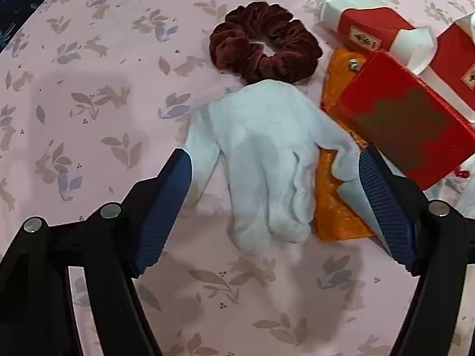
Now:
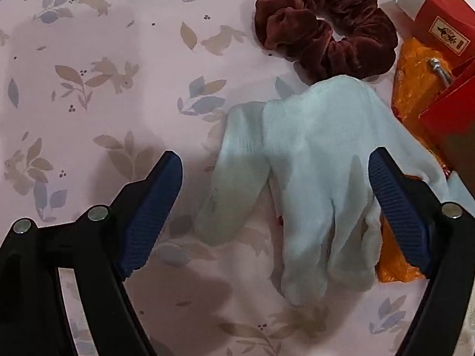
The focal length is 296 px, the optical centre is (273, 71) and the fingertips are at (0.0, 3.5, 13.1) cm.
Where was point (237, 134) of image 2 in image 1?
[196, 128]
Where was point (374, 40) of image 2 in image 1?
[296, 52]
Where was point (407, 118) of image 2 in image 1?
[331, 108]
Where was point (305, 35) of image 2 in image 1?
[240, 55]
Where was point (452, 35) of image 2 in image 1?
[366, 38]
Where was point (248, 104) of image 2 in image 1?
[202, 106]
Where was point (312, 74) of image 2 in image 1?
[250, 82]
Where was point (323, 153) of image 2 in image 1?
[254, 134]
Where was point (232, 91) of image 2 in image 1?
[195, 100]
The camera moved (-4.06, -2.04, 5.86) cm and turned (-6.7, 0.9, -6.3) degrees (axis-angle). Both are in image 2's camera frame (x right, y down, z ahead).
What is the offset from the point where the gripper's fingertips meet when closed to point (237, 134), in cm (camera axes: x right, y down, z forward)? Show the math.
In image 1: (196, 128)
Lens distortion: small
Corrected for the turn = (196, 128) rotated by (6.7, -0.9, 6.3) degrees = (188, 84)
Parallax in y = 84 − 134 = -50 px
Pixels from centre = 84 − 71 = 13 px
Depth = (focal length × move down − pixels from centre × move ahead) ÷ parallax = (296 × (-2.04) − 13 × 5.86) ÷ (-50) = (-603.84 − 76.18) ÷ (-50) = -680.02 ÷ (-50) = 13.6 cm
Right of the camera = (x − centre x) × depth ÷ focal length = (237 − 273) × 13.6 ÷ 296 = -1.7 cm
Down from the camera = (y − centre y) × depth ÷ focal length = (134 − 71) × 13.6 ÷ 296 = 2.9 cm
Offset = (right, down, depth) − fingertips = (-1.7, 2.9, 13.6) − (0.0, 3.5, 13.1) = (-1.7, -0.6, 0.5) cm
If I closed now, would that point be between the fingertips? maybe
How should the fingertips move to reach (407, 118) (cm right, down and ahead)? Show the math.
In image 1: (331, 108)
Lens distortion: too large to triangulate
Estimated depth ≈ 15.7 cm
Right of the camera ≈ 7.8 cm
Down from the camera ≈ 2.7 cm
Offset = (right, down, depth) − fingertips = (7.8, 2.7, 15.7) − (0.0, 3.5, 13.1) = (7.8, -0.8, 2.6) cm
If I closed now, would that point be between the fingertips? no
